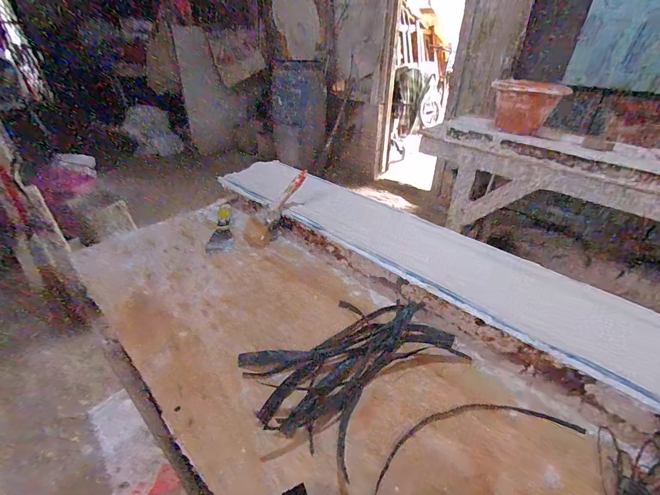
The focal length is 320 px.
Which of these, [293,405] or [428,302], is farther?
[428,302]

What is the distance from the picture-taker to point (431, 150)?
1459mm

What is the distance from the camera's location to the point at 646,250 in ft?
3.609

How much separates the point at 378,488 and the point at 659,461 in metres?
0.322

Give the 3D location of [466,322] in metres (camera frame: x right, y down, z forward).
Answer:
(0.217, 0.120, 0.514)

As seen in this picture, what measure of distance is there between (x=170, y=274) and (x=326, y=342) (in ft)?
1.083

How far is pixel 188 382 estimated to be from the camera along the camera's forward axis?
427 millimetres

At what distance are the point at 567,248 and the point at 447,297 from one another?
1.049 metres

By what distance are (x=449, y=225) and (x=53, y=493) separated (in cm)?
150.0

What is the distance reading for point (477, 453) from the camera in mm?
373

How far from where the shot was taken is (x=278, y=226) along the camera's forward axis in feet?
2.350

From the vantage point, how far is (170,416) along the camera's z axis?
39.3 cm

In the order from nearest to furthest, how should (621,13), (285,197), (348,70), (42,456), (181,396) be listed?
(42,456) → (181,396) → (285,197) → (621,13) → (348,70)

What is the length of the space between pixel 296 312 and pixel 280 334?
0.186 feet

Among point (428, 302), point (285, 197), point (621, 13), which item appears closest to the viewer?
point (428, 302)

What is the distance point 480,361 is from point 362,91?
8.492ft

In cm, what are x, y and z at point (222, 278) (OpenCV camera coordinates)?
(-20.9, 6.1, 61.5)

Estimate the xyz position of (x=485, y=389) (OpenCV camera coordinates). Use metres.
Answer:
(0.211, 0.193, 0.437)

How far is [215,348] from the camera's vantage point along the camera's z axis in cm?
47.1

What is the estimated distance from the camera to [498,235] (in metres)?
1.382

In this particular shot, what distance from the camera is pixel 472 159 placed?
1.345 meters

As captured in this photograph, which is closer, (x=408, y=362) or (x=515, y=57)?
(x=408, y=362)

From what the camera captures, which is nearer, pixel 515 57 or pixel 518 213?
pixel 518 213
